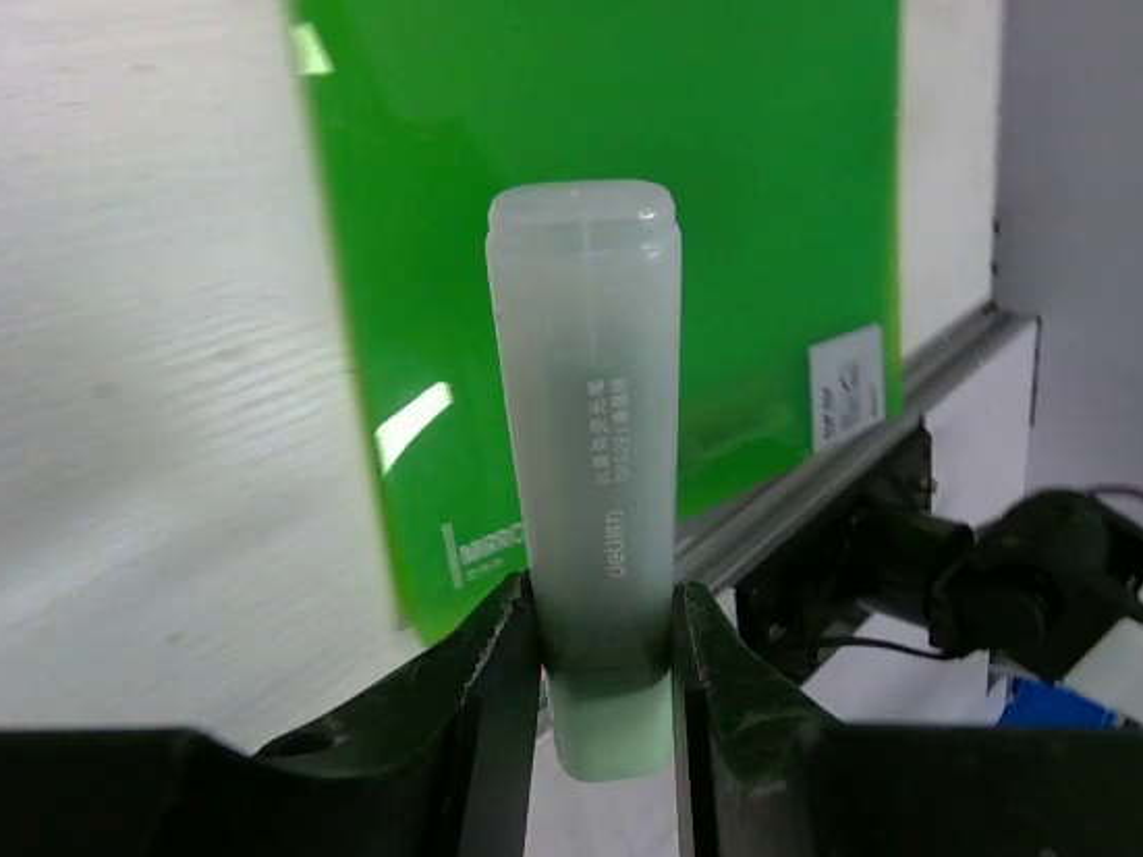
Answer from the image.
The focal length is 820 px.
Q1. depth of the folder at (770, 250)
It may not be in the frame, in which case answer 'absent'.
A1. About 14.0 inches.

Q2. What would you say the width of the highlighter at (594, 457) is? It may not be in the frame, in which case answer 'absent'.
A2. Probably around 0.9 inches.

